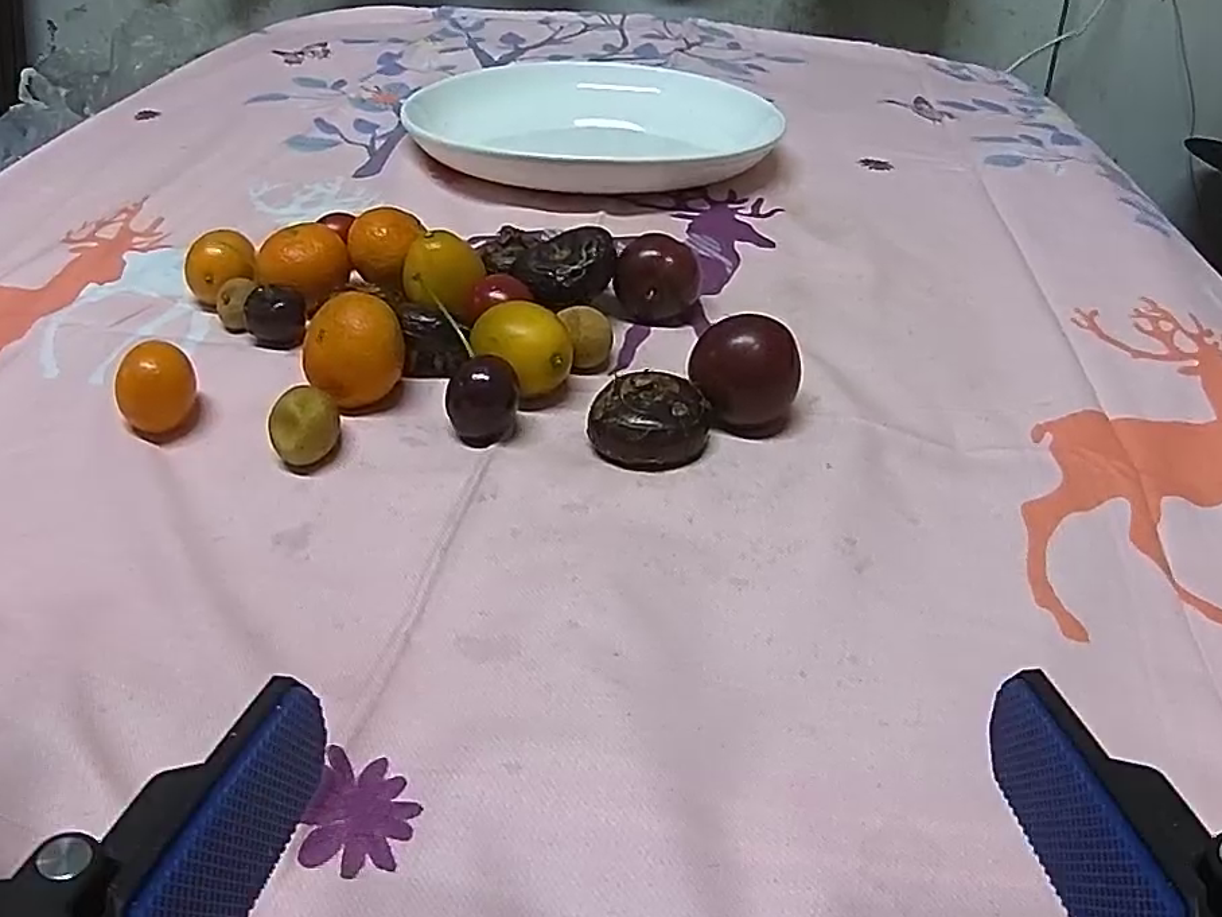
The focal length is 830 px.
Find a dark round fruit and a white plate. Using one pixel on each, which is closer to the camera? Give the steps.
Dark round fruit: pixel (742, 361), depth ≈ 29.4 cm
White plate: pixel (533, 124), depth ≈ 56.9 cm
Comparison: 29.4 < 56.9
Closer: dark round fruit
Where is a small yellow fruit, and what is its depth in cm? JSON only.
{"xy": [525, 337], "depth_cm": 29.9}
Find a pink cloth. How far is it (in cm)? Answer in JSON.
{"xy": [660, 896], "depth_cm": 15.8}
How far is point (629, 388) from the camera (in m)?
0.292
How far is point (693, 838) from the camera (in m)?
0.171
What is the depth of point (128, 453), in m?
0.270
